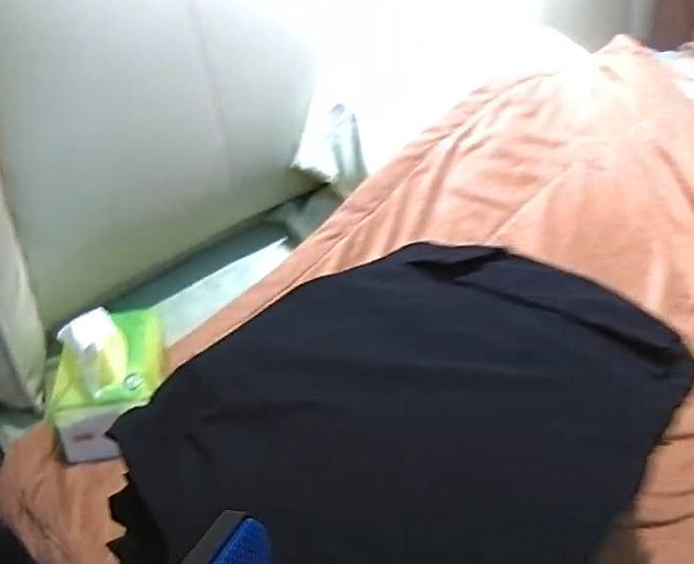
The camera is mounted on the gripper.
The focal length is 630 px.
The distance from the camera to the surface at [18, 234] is 489 mm.
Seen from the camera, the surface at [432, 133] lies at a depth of 629 mm.
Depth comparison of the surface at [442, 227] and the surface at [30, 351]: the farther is the surface at [442, 227].
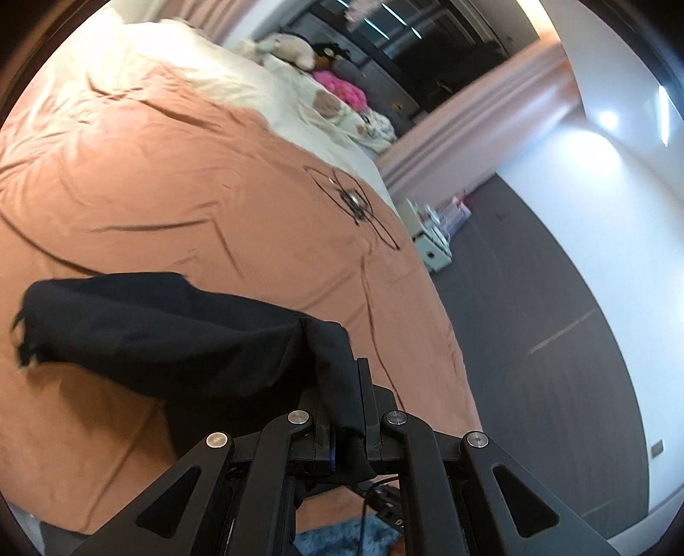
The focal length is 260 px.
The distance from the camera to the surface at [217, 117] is 518 mm.
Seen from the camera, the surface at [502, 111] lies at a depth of 1099 mm.
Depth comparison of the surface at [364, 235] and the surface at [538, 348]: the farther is the surface at [538, 348].
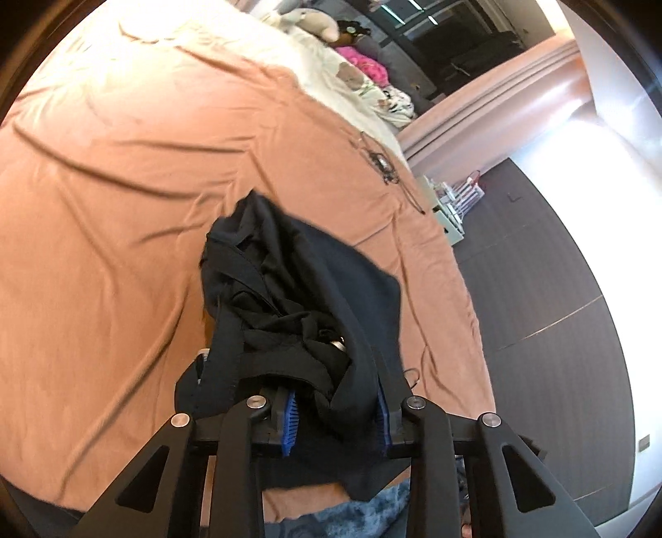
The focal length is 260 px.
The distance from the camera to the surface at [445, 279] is 700 mm.
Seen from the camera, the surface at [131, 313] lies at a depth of 161 mm.
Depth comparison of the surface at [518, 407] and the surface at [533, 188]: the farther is the surface at [533, 188].
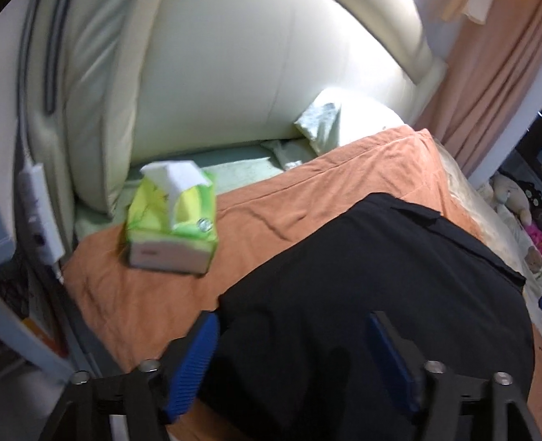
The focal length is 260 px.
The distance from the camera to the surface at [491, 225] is 773 mm.
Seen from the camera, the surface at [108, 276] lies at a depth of 212 mm.
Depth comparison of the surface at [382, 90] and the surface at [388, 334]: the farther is the surface at [382, 90].
